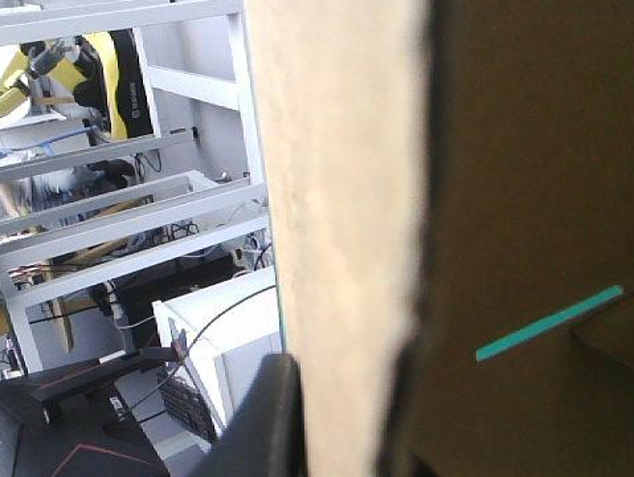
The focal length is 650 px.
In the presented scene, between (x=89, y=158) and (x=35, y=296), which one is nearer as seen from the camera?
(x=35, y=296)

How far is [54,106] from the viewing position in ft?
11.87

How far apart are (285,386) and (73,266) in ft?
7.17

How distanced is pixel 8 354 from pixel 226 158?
1.19 metres

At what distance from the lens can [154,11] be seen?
1966 millimetres

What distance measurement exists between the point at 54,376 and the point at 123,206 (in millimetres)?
1238

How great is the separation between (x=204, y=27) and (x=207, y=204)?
0.86 metres

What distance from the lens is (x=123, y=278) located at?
7.319 feet

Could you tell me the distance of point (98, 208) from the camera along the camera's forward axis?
2.79 metres

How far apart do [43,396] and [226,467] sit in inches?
67.57

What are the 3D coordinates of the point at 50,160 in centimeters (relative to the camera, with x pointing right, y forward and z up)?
(-123.7, 303.3, 36.1)

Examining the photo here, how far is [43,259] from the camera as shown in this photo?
189.9 cm

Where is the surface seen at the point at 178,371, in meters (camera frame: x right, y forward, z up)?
(-0.391, 1.846, -0.375)

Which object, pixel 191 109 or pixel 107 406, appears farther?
pixel 191 109

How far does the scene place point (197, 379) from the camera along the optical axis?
1.71 metres

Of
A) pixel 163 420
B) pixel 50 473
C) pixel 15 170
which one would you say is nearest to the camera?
pixel 50 473

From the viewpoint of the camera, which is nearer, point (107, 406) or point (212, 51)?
point (107, 406)

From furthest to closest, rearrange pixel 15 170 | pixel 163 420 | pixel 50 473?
pixel 15 170, pixel 163 420, pixel 50 473

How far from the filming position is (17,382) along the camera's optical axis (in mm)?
1813

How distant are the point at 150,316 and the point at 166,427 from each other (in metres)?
0.40

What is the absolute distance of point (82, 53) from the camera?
11.294 ft

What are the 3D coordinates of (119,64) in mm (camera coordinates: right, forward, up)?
(-997, 3293, 882)

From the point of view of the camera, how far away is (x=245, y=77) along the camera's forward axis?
2.15 meters
